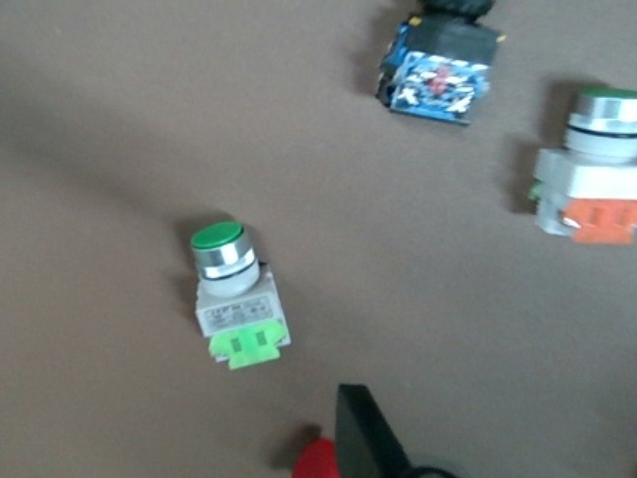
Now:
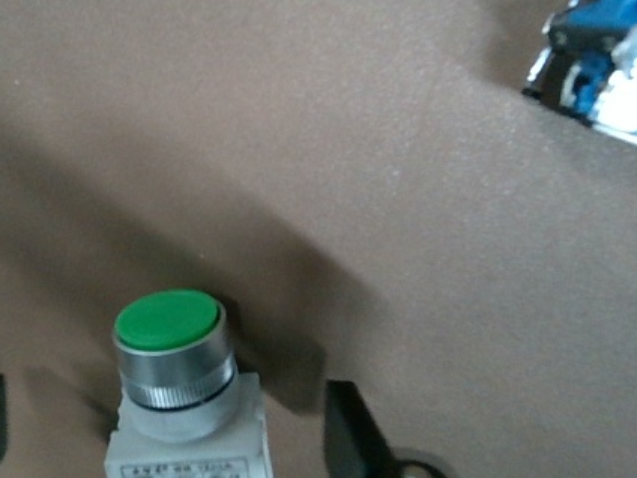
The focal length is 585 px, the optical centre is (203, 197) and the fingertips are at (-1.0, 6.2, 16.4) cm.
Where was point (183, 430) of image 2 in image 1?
[233, 288]
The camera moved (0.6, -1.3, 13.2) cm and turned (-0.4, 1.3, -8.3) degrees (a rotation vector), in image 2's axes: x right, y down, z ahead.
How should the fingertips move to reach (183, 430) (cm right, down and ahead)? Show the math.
Same point in image 1: (233, 288)
Lens distortion: small
With the camera's turn undone = (233, 288) rotated by (0.4, -1.3, 8.3) degrees = (207, 286)
Parallax in y = 286 − 430 = -144 px
Pixels from centre = 286 − 197 = 89 px
Depth = (focal length × move down − pixels from centre × move ahead) / parallax = (585 × (-1.3) − 89 × 13.2) / (-144) = (-760.5 − 1174.8) / (-144) = -1935.3 / (-144) = 13.4 cm
Right of the camera = (x − centre x) × depth / focal length = (183 − 203) × 13.4 / 585 = -0.5 cm
Down from the camera = (y − centre y) × depth / focal length = (430 − 197) × 13.4 / 585 = 5.3 cm
From the fingertips = (right, down, depth) − fingertips = (-0.5, 5.3, 13.4) − (-1.0, 6.2, 16.4) = (0.5, -0.9, -3.0) cm
Between the fingers? maybe
